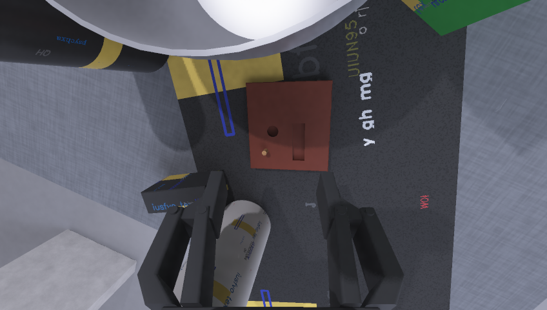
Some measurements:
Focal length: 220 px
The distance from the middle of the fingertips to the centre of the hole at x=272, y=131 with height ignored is 1.0 inches.
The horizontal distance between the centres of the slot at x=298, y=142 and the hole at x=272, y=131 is 0.9 inches.
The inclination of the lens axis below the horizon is 70 deg.
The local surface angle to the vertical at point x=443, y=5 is 0 deg.
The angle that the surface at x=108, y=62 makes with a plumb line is 0 deg.
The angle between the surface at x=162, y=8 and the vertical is 14 deg.
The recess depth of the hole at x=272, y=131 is 0.2 inches.
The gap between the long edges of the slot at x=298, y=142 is 0.4 inches.
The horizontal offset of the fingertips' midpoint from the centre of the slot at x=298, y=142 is 0.8 inches.
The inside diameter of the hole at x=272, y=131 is 0.4 inches.
